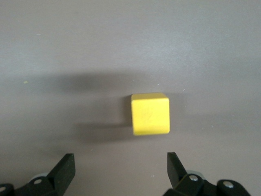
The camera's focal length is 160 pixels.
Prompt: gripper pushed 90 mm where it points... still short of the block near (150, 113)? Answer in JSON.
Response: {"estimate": false}

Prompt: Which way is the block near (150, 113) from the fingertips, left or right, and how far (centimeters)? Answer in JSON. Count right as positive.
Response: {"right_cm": 3.7}

